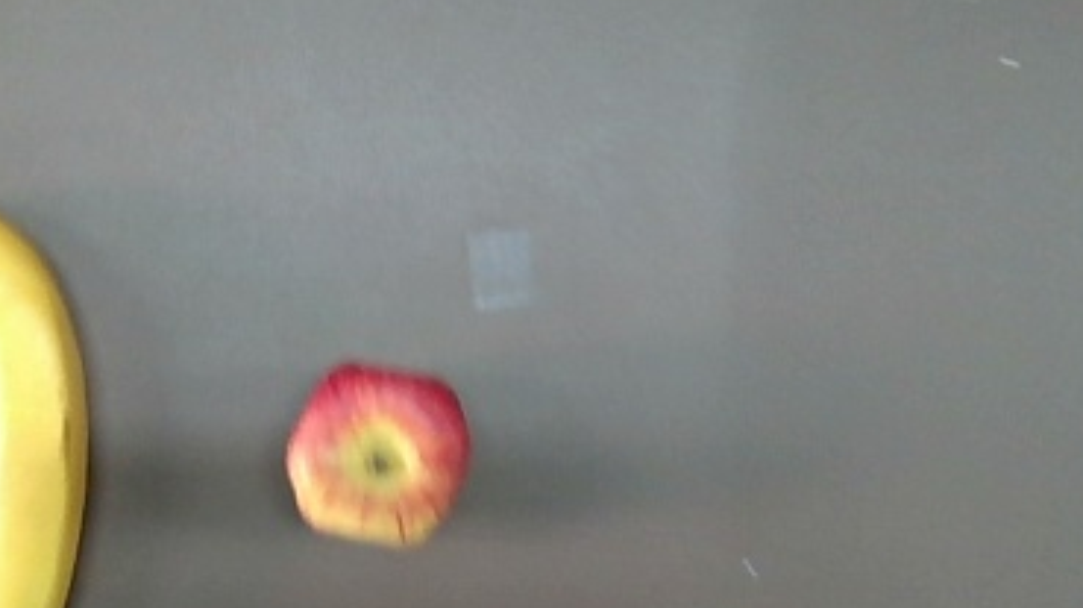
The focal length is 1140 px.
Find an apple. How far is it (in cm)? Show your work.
Location: (380, 453)
Edge pixels: (286, 441), (468, 471)
Size in the image = sqrt((468 - 286)**2 + (471 - 441)**2) = 184 px
Real size ~ 6.6 cm
Depth = focal length * real size / size in the image = 1140 * 6.6 / 184 = 40.9 cm
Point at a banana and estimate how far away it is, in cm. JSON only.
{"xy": [30, 427], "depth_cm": 42.1}
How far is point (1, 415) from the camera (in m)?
0.422
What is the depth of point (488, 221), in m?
0.448
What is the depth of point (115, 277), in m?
0.450
